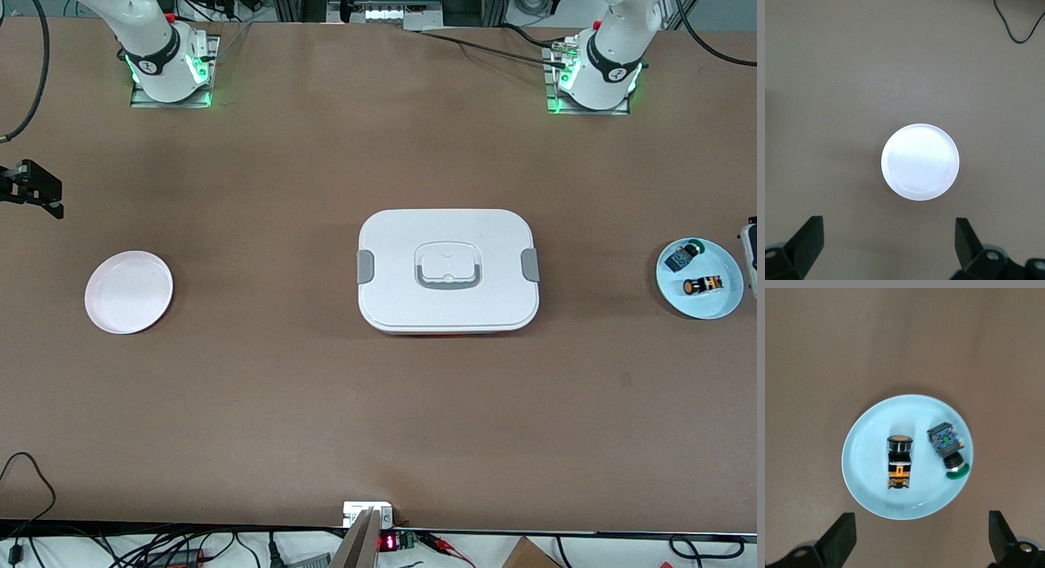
**right of the claw: the switch at pixel <947, 448>?**
yes

**how far do I still have to push forward to be even with the switch at pixel <947, 448>
Roughly is fine.**
Moving straight along its axis, the tool tip reaches the level of the switch at pixel <947, 448> after 15 centimeters.

**As the gripper's camera sees it, which way, up or down, to aim at the switch at pixel <947, 448>?**
To point straight at the switch at pixel <947, 448>, the robot's hand shifts in its camera picture up.

